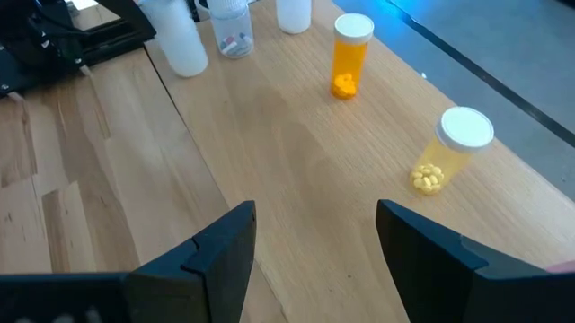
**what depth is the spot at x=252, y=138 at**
0.223 m

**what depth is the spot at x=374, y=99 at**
0.241 m

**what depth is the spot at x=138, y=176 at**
0.377 m

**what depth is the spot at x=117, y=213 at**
0.351 m

